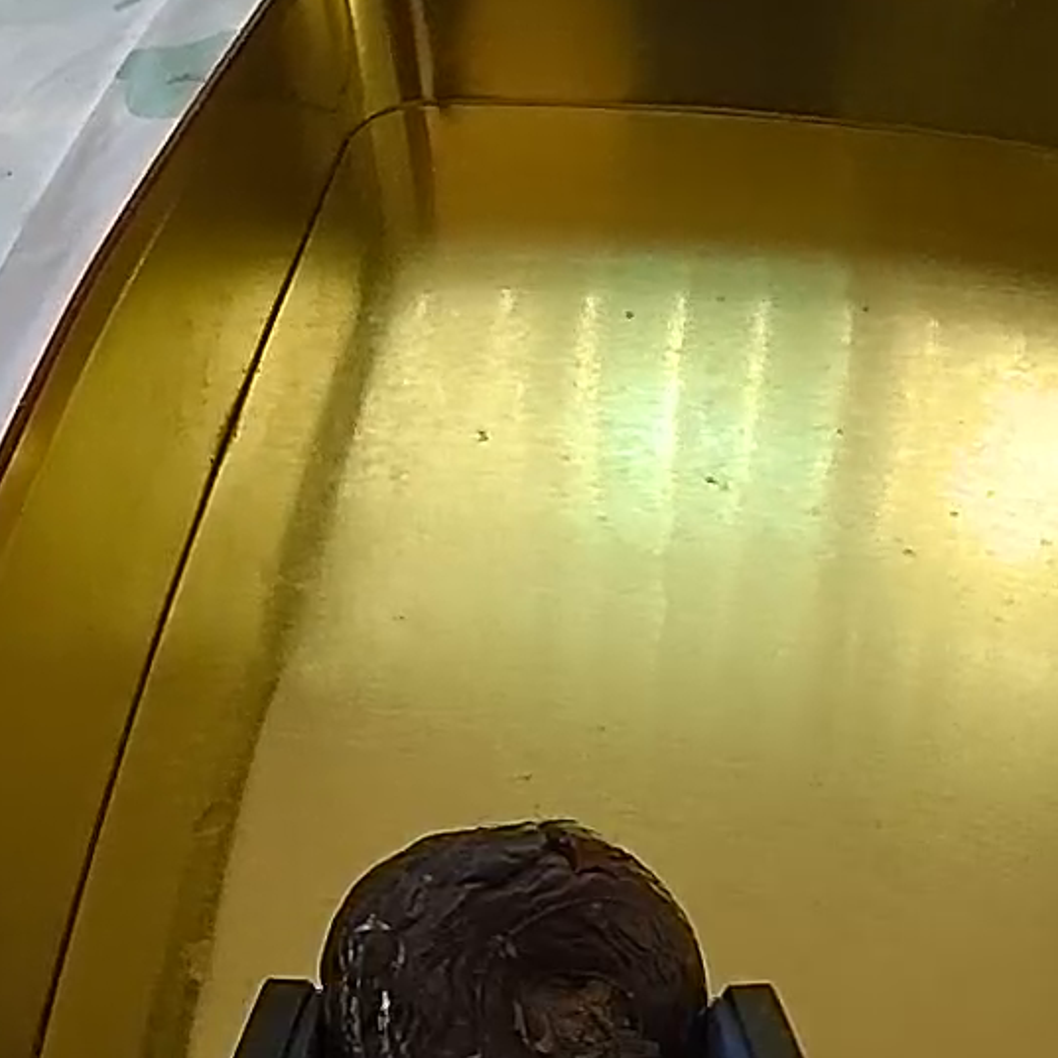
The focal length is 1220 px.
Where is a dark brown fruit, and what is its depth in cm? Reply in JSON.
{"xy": [509, 982], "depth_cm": 10.8}
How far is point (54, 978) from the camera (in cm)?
14.0
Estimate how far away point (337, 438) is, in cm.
18.1
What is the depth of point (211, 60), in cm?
24.3
